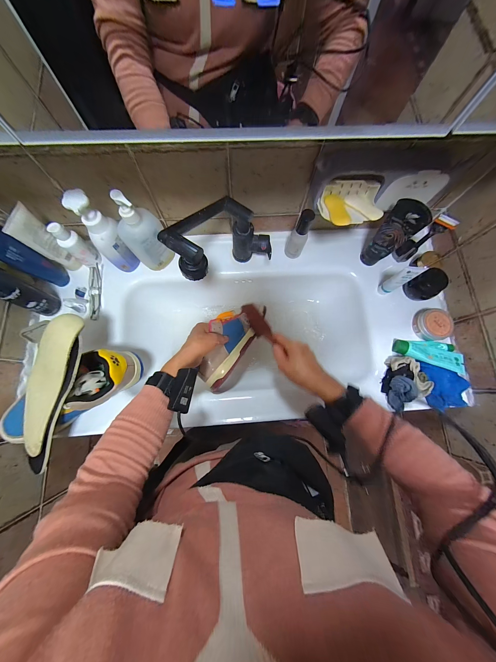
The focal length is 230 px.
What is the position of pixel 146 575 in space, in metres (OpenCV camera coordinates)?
(-0.083, 0.199, 0.185)

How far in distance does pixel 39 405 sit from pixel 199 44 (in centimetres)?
74.9

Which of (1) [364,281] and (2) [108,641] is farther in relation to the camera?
(1) [364,281]

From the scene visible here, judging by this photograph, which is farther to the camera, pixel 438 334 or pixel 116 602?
pixel 438 334

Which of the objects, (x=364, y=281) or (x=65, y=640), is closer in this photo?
(x=65, y=640)

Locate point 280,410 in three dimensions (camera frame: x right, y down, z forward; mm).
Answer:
(73, 178, 505)

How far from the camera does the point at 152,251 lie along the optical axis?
503 millimetres

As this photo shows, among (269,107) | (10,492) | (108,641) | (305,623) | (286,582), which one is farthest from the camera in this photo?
(269,107)

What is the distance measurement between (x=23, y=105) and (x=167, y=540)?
3.040 ft

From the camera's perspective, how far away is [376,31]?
133.4cm

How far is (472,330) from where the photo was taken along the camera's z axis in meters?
0.509

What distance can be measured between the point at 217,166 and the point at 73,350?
1.368 ft

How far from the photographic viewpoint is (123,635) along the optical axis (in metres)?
0.152

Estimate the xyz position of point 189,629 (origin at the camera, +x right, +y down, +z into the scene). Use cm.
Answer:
(-4.0, 20.7, 15.8)

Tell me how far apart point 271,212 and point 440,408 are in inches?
22.90

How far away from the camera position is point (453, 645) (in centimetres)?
15.0

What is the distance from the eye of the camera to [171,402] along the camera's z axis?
1.188 feet

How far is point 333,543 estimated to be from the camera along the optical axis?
0.215 meters

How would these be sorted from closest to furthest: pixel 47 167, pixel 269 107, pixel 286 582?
1. pixel 286 582
2. pixel 47 167
3. pixel 269 107

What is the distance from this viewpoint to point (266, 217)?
1.844 ft

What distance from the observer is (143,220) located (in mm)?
456

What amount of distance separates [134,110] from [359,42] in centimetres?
46.1

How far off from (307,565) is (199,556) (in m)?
0.096
